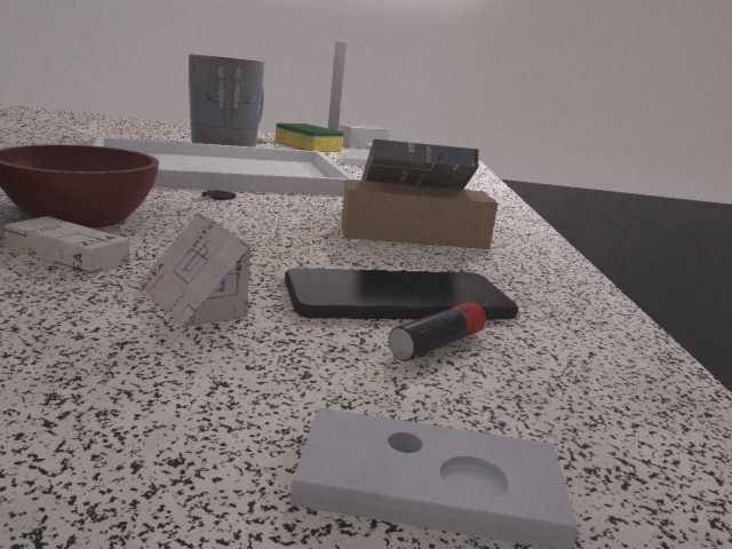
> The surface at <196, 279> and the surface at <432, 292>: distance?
approx. 0.148 m
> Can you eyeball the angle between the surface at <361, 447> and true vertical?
approx. 90°
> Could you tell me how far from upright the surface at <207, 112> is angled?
approx. 3°
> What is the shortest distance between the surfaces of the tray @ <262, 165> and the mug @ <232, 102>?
approx. 0.013 m
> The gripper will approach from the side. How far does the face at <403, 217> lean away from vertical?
approx. 0°
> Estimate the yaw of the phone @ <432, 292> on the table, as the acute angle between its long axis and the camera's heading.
approx. 74°
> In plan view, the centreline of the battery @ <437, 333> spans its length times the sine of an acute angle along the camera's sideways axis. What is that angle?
approx. 42°
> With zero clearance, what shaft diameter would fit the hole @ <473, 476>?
approx. 0.024 m
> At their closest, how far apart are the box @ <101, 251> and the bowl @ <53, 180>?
approx. 0.014 m
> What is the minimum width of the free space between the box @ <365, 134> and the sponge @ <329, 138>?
approx. 0.038 m
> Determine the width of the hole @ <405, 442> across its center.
approx. 0.013 m
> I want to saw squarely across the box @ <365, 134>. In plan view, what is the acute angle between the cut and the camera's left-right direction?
approx. 50°
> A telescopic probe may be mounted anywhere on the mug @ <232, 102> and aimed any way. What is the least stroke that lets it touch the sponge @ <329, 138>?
approx. 0.066 m
